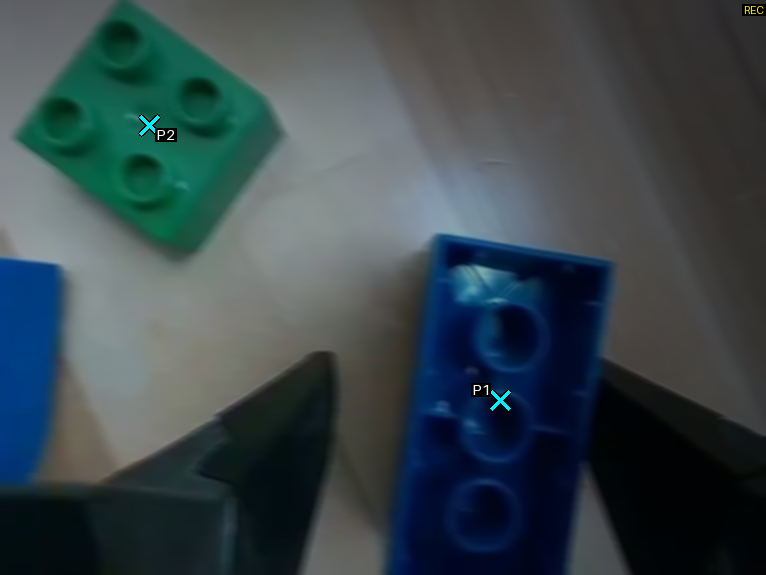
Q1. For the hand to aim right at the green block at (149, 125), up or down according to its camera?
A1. up

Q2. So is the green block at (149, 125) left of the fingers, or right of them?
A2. left

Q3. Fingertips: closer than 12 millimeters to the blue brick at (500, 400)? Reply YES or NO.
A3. NO

